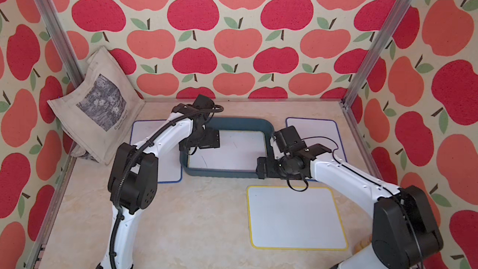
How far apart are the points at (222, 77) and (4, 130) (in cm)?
79.5
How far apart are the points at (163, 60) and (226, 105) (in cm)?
33.8
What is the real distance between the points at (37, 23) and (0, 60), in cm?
23.2
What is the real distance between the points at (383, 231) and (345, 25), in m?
0.801
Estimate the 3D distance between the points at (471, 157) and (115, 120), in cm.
108.1
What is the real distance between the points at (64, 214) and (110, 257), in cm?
36.3
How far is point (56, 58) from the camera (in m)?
1.048
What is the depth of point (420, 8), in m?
0.858
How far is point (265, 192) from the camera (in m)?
0.944
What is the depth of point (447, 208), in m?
0.750
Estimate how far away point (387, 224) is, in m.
0.452
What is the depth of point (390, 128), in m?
0.989
